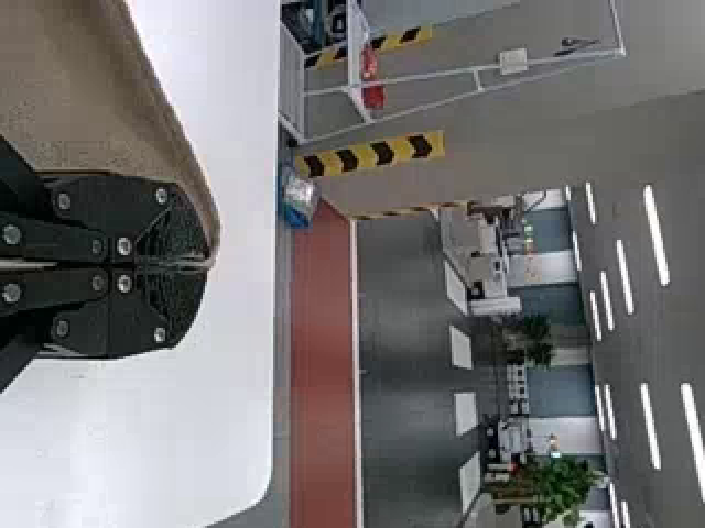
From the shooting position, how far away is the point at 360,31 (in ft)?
7.505

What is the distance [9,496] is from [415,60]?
2474 millimetres

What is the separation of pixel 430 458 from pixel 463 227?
3539 millimetres

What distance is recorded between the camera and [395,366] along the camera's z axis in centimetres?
394.1

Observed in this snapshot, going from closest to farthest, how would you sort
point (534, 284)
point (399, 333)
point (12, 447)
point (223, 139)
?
1. point (12, 447)
2. point (223, 139)
3. point (399, 333)
4. point (534, 284)

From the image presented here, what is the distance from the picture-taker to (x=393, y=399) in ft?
12.470

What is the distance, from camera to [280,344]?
7.299ft

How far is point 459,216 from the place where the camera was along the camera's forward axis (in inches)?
279.96

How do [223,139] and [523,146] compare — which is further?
[523,146]

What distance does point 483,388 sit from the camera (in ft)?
29.132

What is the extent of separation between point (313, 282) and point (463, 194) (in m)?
1.016

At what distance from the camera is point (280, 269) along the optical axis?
232.4cm

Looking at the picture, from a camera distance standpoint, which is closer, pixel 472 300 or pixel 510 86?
pixel 510 86

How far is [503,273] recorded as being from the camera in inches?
360.73

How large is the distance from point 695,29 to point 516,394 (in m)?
12.585

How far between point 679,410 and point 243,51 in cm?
681.2

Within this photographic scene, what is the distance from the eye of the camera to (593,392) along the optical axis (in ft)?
41.262

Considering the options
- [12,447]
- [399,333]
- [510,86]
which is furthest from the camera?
[399,333]

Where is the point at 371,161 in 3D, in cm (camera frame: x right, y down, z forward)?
(9.6, -51.8, 241.5)

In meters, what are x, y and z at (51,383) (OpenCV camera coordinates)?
(-0.203, 0.081, 0.328)

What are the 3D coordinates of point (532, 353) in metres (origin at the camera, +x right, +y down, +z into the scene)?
(5.030, 2.501, 13.222)

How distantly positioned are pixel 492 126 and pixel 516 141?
15.9cm

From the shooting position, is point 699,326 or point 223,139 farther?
point 699,326
